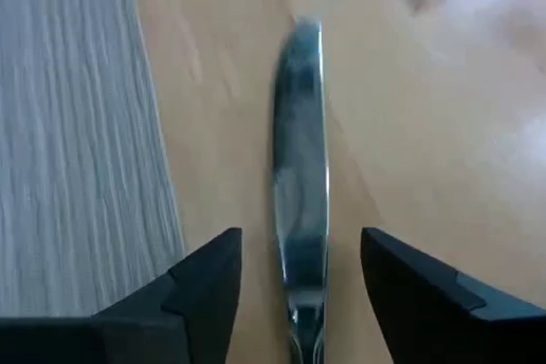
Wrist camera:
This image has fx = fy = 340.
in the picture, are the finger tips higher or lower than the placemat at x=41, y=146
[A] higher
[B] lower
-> B
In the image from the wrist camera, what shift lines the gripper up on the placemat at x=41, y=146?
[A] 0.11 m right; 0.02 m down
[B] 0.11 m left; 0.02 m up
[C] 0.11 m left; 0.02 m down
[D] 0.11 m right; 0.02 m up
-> B
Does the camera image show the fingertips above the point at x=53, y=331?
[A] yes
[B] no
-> A
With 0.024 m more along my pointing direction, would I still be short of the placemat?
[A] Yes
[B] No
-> A
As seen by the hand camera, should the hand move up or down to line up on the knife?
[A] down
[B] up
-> B
